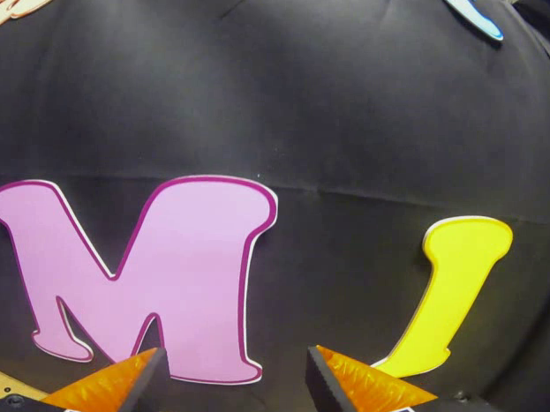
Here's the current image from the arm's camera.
pixel (349, 200) range from camera ... 263 mm
depth to pixel (305, 94) ... 247 mm
measured depth of pixel (98, 288) ... 257 mm
pixel (322, 257) z distance from camera ... 272 mm
pixel (174, 93)/pixel (272, 299) farther from lens ... pixel (272, 299)
distance from camera to pixel (332, 138) ... 253 mm
estimated 3D distance, pixel (305, 94) to pixel (174, 93) ... 123 mm
